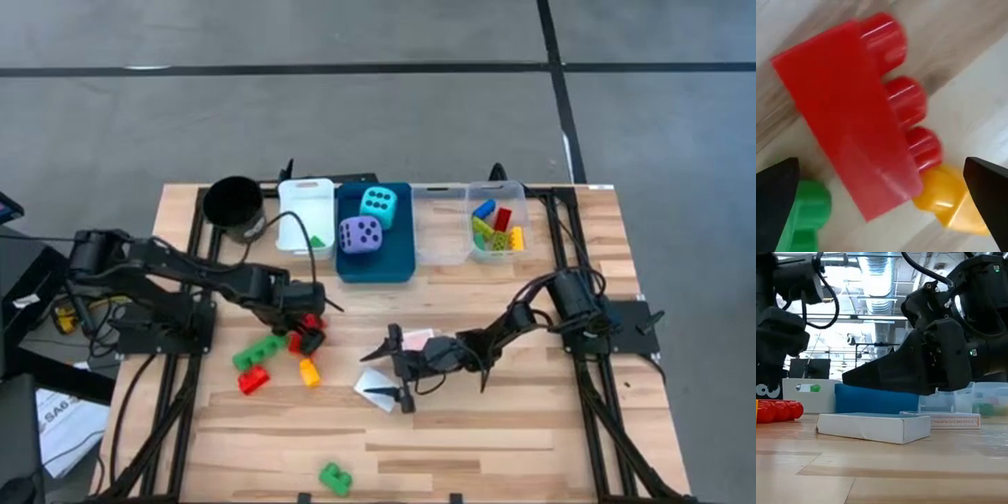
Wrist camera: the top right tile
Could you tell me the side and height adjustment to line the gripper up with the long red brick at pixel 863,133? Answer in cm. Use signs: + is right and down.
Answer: (-1.1, -1.7)
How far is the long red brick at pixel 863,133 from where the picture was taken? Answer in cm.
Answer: 10.5
